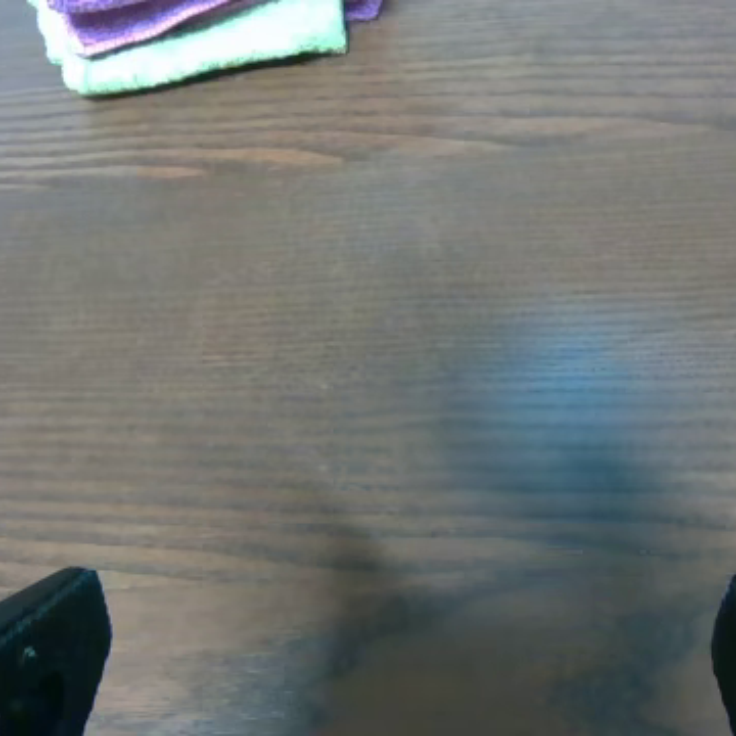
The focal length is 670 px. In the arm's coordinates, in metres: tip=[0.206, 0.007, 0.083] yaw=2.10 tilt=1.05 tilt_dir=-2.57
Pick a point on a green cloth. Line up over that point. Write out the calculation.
Green cloth: at (272, 37)
Spot straight below the gripper: (429, 696)
Offset right in the image ≈ -0.071 m
Offset up in the image ≈ 0.287 m
Image right, in the arm's axes = (cos(yaw), sin(yaw)) = (cos(2.10), sin(2.10)) = (-0.505, 0.863)
Image up, in the arm's axes = (-sin(yaw), cos(yaw)) = (-0.863, -0.505)
Move = offset right * image right + offset up * image up = -0.071 * (-0.505, 0.863) + 0.287 * (-0.863, -0.505) = (-0.212, -0.206) m
Target = tip + move = (0.206, 0.007) + (-0.212, -0.206) = (-0.006, -0.199) m
Length of the move = sqrt((-0.212)^2 + (-0.206)^2) = 0.296 m
Already lined up (within 0.02 m)? 0.296 >= 0.02, so no
